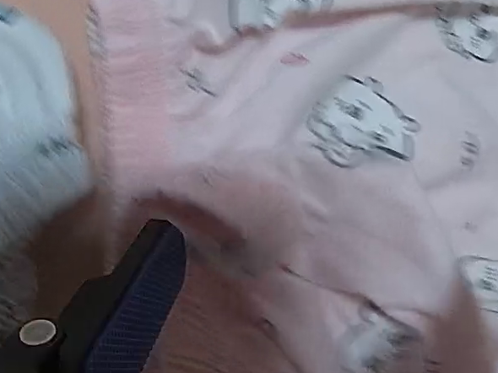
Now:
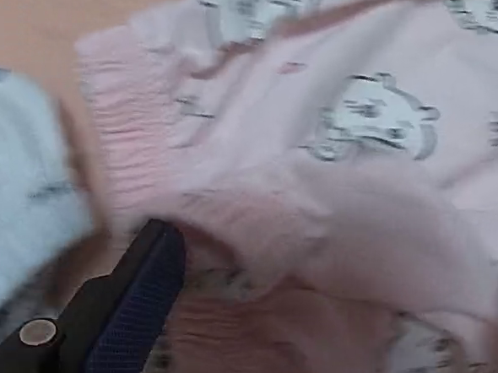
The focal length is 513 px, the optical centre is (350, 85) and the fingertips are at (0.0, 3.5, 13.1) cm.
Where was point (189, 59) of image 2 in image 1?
[203, 34]
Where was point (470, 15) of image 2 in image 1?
[457, 38]
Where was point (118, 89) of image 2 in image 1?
[130, 52]
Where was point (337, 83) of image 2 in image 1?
[331, 80]
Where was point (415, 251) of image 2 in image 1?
[392, 250]
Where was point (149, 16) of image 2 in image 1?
out of view
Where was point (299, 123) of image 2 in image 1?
[296, 114]
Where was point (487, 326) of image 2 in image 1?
[444, 327]
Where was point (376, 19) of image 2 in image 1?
[375, 27]
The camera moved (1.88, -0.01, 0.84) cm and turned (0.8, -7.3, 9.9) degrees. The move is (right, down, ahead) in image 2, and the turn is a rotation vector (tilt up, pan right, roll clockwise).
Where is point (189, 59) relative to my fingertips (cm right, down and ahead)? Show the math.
In image 1: (203, 34)
Lens distortion: small
Corrected for the turn = (203, 34) rotated by (-0.8, 7.3, -9.9) degrees = (266, 62)
Parallax in x = 266 - 189 = 77 px
Pixels from centre = 266 - 350 = -84 px
Depth = (focal length * move right - pixels from centre * move ahead) / parallax = (513 * 1.88 - (-84) * 0.84) / 77 = (964.44 - (-70.56)) / 77 = 1035 / 77 = 13.4 cm
Right of the camera ~ -4.4 cm
Down from the camera ~ -0.7 cm
From the fingertips = (right, down, depth) - fingertips = (-4.4, -0.7, 13.4) - (0.0, 3.5, 13.1) = (-4.4, -4.2, 0.3) cm
Would the fingertips close on that exact spot? no
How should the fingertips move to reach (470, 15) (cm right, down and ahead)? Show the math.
In image 1: (457, 38)
Lens distortion: small
Corrected for the turn = (457, 38) rotated by (-0.8, 7.3, -9.9) degrees = (517, 20)
Parallax in x = 517 - 470 = 47 px
Pixels from centre = 517 - 350 = 167 px
Depth = (focal length * move right - pixels from centre * move ahead) / parallax = (513 * 1.88 - 167 * 0.84) / 47 = (964.44 - 140.28) / 47 = 824.16 / 47 = 17.5 cm
Right of the camera ~ 4.2 cm
Down from the camera ~ -2.5 cm
From the fingertips = (right, down, depth) - fingertips = (4.2, -2.5, 17.5) - (0.0, 3.5, 13.1) = (4.2, -6.0, 4.4) cm
Would the fingertips close on that exact spot? no
